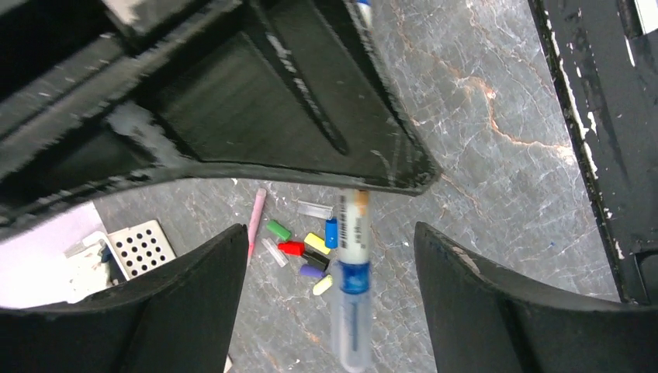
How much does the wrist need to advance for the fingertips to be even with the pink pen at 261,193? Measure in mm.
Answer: roughly 175 millimetres
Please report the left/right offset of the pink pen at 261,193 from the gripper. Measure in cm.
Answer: left: 9 centimetres
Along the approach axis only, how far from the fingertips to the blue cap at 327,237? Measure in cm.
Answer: roughly 12 centimetres
